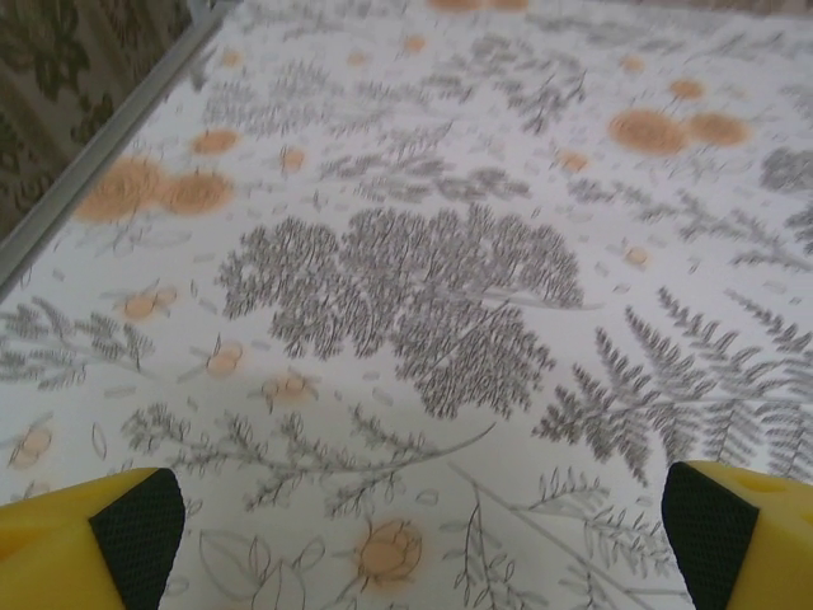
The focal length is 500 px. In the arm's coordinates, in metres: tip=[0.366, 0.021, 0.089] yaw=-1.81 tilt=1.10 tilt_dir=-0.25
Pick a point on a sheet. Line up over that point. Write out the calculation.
Sheet: at (433, 270)
Going straight down, the gripper lands at: (413, 560)
Gap right in the image ≈ 0.010 m
Gap up in the image ≈ 0.115 m
Image right, in the arm's axes = (cos(yaw), sin(yaw)) = (cos(-1.81), sin(-1.81)) = (-0.237, -0.972)
Image up, in the arm's axes = (-sin(yaw), cos(yaw)) = (0.972, -0.237)
Move = gap right · image right + gap up · image up = 0.010 · (-0.237, -0.972) + 0.115 · (0.972, -0.237) = (0.109, -0.037) m
Target = tip + move = (0.366, 0.021) + (0.109, -0.037) = (0.475, -0.016) m
Distance to move = √(0.109² + (-0.037)²) = 0.115 m
Already lined up (within 0.02 m)? 0.115 ≥ 0.02, so no
